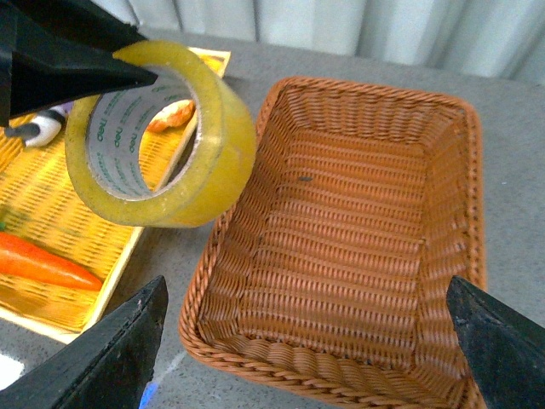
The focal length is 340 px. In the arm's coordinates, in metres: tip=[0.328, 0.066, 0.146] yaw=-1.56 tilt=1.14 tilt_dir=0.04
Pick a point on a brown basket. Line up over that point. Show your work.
Brown basket: pixel (315, 297)
Where the gripper would land: (297, 380)
Error right in the picture ≈ 0.020 m
Error up in the picture ≈ 0.081 m
Picture right, in the arm's axes = (cos(yaw), sin(yaw)) = (cos(-1.56), sin(-1.56)) = (0.011, -1.000)
Picture up, in the arm's axes = (-sin(yaw), cos(yaw)) = (1.000, 0.011)
Move = error right × picture right + error up × picture up = 0.020 × (0.011, -1.000) + 0.081 × (1.000, 0.011) = (0.081, -0.019) m
Target = tip + move = (0.328, 0.066) + (0.081, -0.019) = (0.409, 0.047) m
Distance to move = √(0.081² + (-0.019)²) = 0.083 m
Lined up before the move (within 0.02 m)? 0.083 ≥ 0.02, so no
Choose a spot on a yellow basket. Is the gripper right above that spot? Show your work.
Yellow basket: pixel (43, 210)
Where the gripper would land: (297, 380)
Error right in the picture ≈ -0.303 m
Error up in the picture ≈ 0.191 m
Picture right, in the arm's axes = (cos(yaw), sin(yaw)) = (cos(-1.56), sin(-1.56)) = (0.011, -1.000)
Picture up, in the arm's axes = (-sin(yaw), cos(yaw)) = (1.000, 0.011)
Move = error right × picture right + error up × picture up = -0.303 × (0.011, -1.000) + 0.191 × (1.000, 0.011) = (0.188, 0.305) m
Target = tip + move = (0.328, 0.066) + (0.188, 0.305) = (0.516, 0.371) m
Distance to move = √(0.188² + 0.305²) = 0.358 m
Lined up (within 0.02 m)? 0.358 ≥ 0.02, so no
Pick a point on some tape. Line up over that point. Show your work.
Tape: pixel (106, 123)
Where the gripper would land: (297, 380)
Error right in the picture ≈ -0.120 m
Error up in the picture ≈ 0.130 m
Picture right, in the arm's axes = (cos(yaw), sin(yaw)) = (cos(-1.56), sin(-1.56)) = (0.011, -1.000)
Picture up, in the arm's axes = (-sin(yaw), cos(yaw)) = (1.000, 0.011)
Move = error right × picture right + error up × picture up = -0.120 × (0.011, -1.000) + 0.130 × (1.000, 0.011) = (0.129, 0.121) m
Target = tip + move = (0.328, 0.066) + (0.129, 0.121) = (0.457, 0.187) m
Distance to move = √(0.129² + 0.121²) = 0.177 m
Lined up before the move (within 0.02 m)? 0.177 ≥ 0.02, so no
